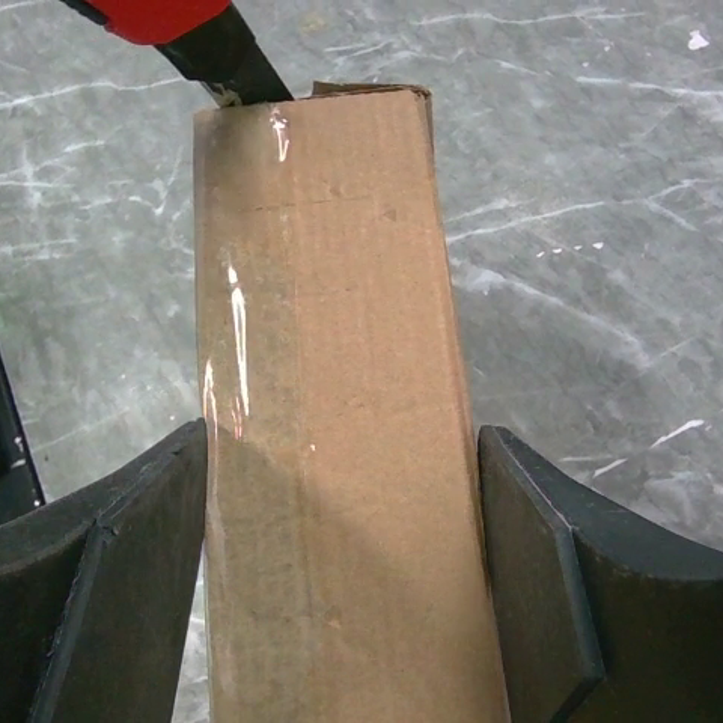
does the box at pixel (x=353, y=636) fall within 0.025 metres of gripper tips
Nope.
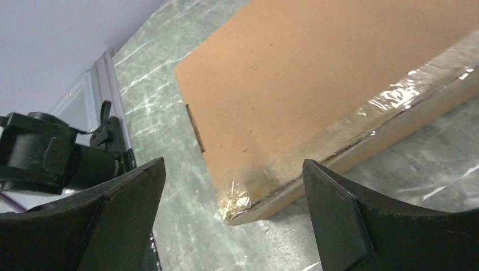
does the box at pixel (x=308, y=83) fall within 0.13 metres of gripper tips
Yep.
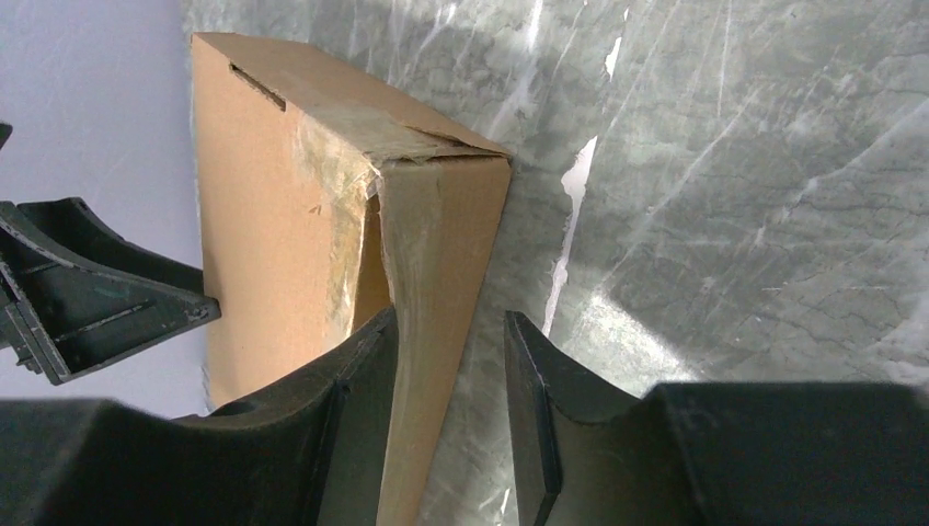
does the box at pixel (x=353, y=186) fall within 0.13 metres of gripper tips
Yep.
